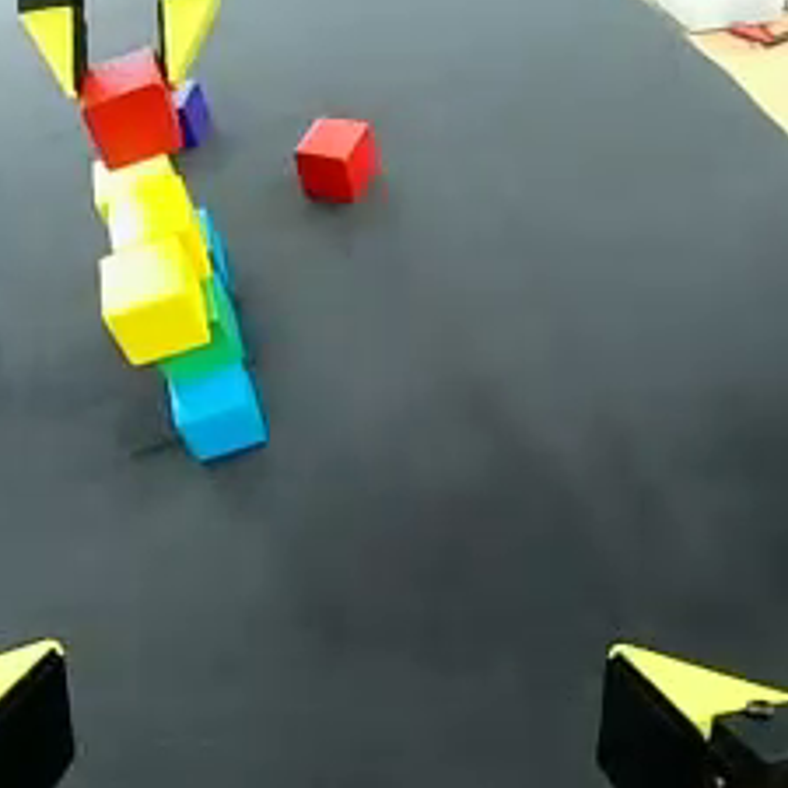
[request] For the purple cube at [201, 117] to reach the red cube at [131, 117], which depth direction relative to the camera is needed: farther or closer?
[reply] closer
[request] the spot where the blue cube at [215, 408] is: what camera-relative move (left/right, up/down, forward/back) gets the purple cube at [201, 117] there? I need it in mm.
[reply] 34 millimeters to the right, then 173 millimeters down, then 138 millimeters back
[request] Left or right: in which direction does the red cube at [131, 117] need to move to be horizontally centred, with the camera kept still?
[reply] right
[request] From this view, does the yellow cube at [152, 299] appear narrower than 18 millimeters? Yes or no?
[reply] no
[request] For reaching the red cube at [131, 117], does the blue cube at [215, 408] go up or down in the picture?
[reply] up
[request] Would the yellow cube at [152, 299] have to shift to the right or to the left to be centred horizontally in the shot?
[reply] right
